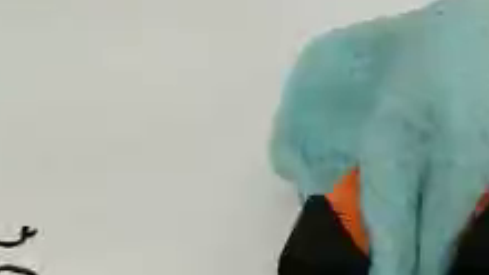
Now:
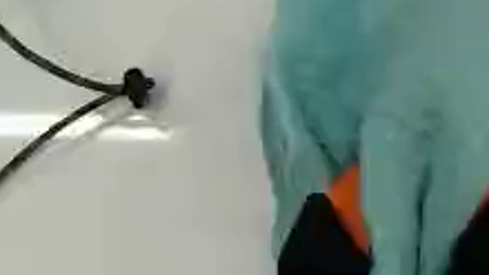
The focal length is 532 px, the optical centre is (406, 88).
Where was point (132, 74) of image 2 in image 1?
out of view
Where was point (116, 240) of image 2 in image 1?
out of view
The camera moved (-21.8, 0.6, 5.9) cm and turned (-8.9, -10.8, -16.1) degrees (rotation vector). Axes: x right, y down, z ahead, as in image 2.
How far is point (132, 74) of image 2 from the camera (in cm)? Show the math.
In image 1: out of view, so can't triangulate
Depth ≈ 22.5 cm
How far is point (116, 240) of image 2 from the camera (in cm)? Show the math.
In image 1: out of view, so can't triangulate
Depth ≈ 20.9 cm
